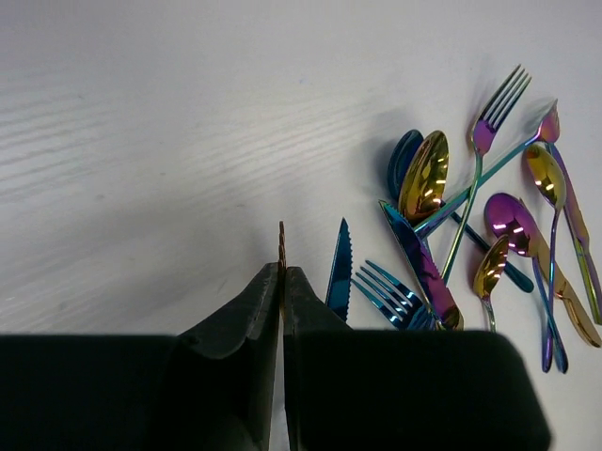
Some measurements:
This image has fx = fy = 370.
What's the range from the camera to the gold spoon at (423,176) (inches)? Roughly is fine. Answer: Looks like 8 in.
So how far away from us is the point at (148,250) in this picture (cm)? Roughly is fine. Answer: Roughly 16 cm.
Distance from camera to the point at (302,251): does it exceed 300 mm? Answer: No
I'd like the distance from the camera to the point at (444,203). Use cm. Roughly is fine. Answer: I'd estimate 24 cm.
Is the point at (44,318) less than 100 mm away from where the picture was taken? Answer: No
